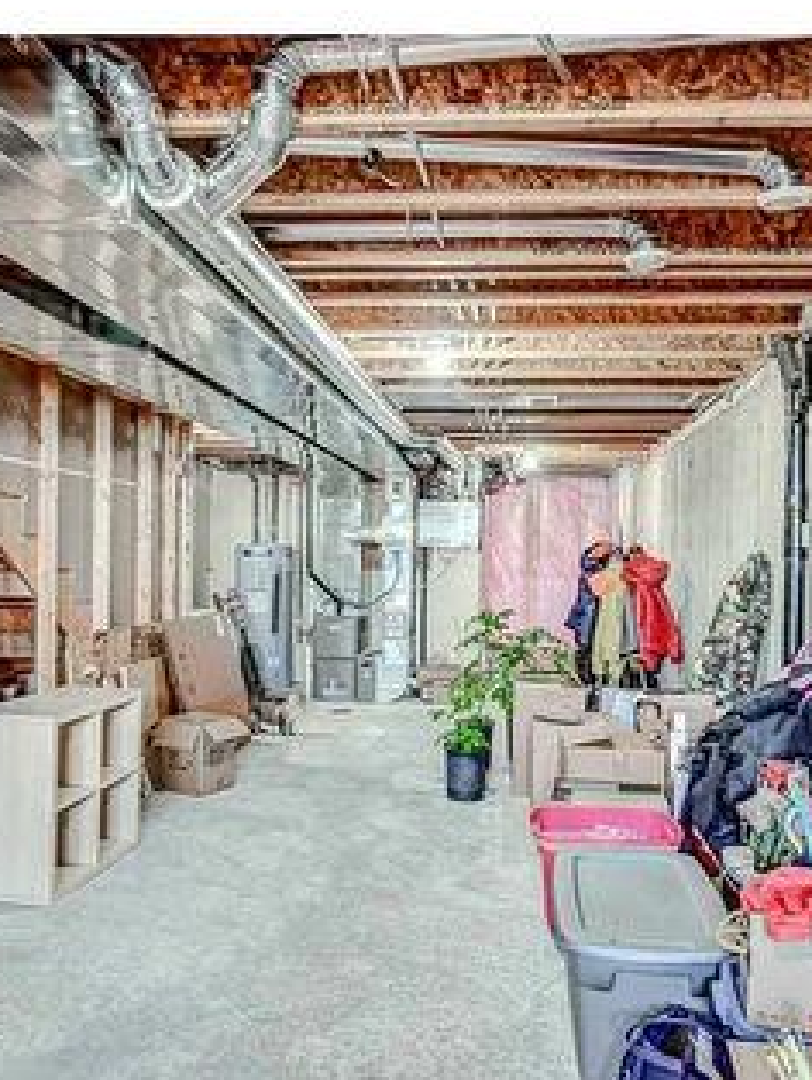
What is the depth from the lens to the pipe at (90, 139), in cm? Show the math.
Edge pixels: (56, 68), (125, 212)
True size across the view ~ 32.7 cm
Apparent size = sqrt((125 - 56)**2 + (212 - 68)**2) = 160 px
Focal length ~ 960 px
Distance = focal length * true size / apparent size = 960 * 32.7 / 160 = 196.2 cm
